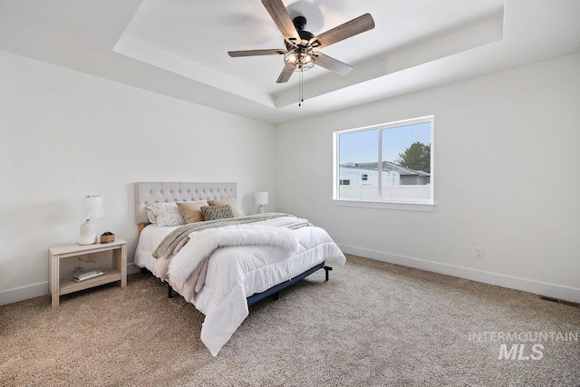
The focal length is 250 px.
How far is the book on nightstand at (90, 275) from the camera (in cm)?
265.7
